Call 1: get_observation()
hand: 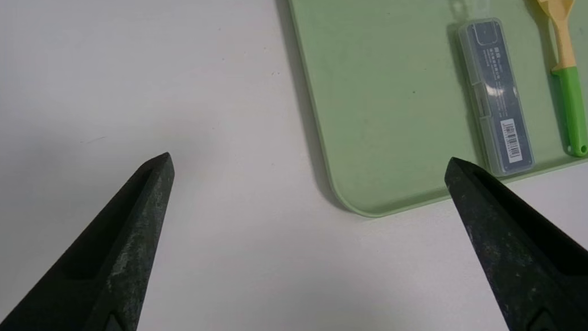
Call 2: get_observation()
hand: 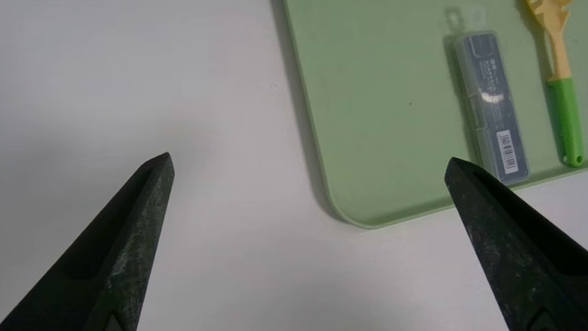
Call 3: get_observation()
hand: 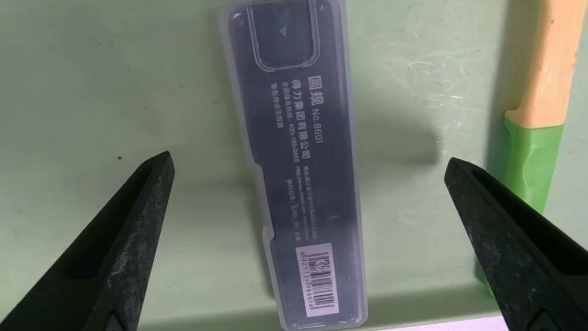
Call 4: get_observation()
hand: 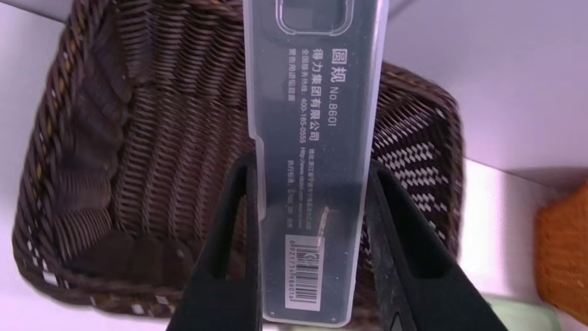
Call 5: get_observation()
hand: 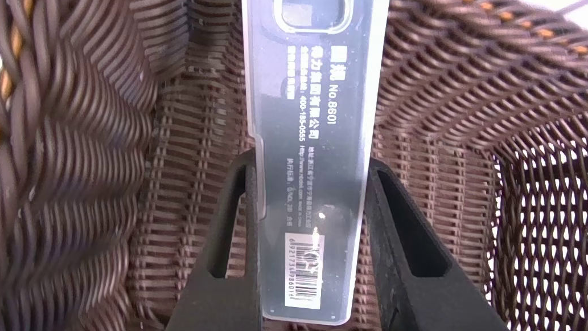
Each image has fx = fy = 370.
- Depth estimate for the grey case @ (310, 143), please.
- about 14.5 centimetres
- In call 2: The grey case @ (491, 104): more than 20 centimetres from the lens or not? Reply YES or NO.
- YES
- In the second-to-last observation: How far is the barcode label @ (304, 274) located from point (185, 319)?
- about 8.1 centimetres
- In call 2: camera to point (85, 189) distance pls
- about 23.2 centimetres
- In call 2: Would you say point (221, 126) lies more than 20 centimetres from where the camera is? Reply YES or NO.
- YES
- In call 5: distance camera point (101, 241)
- about 14.6 centimetres
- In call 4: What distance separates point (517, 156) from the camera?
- about 44.7 centimetres
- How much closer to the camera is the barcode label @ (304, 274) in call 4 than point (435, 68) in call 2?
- 14.6 centimetres
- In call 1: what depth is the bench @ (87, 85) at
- about 23.5 centimetres
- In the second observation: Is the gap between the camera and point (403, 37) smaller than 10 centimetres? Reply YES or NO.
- NO
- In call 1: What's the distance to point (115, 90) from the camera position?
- about 23.9 centimetres
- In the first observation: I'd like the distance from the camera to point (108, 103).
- about 23.7 centimetres
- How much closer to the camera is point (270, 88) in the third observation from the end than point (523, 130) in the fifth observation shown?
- 11.8 centimetres
